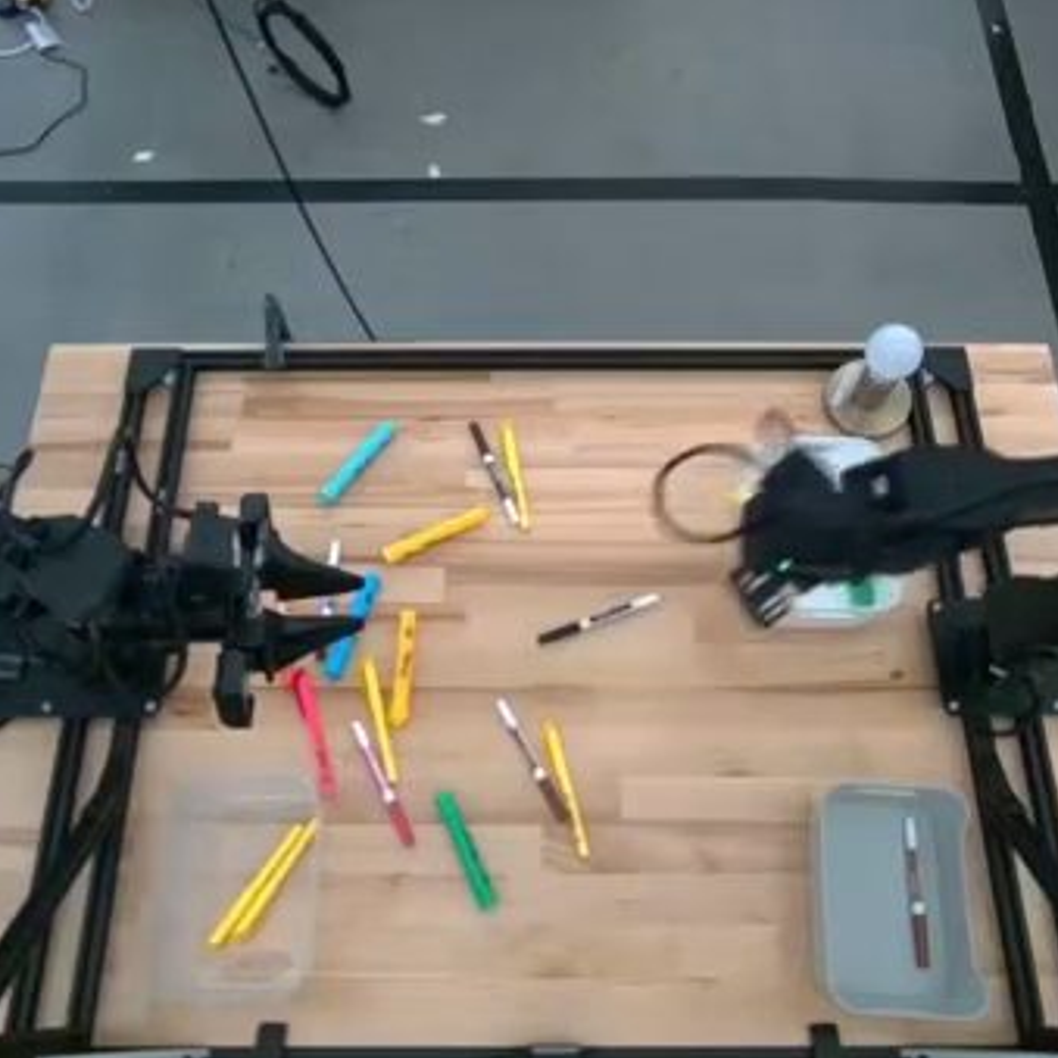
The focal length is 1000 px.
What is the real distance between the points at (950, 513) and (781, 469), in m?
0.180
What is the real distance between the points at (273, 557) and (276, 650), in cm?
6.9
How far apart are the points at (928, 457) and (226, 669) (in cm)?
49.6
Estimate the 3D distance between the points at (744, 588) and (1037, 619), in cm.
28.2
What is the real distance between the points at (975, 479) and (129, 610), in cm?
59.0
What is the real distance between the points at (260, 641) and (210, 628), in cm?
5.0
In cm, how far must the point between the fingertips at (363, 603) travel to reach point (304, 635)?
5.2
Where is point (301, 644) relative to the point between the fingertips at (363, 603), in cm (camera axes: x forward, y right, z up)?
-1.9, -4.2, -2.8
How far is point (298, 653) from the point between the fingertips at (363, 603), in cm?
5.9
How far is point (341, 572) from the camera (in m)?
0.747
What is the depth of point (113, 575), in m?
0.649
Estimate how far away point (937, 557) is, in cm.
67.3
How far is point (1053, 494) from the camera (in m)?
0.663
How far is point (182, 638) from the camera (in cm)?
71.1
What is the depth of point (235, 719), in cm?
67.5
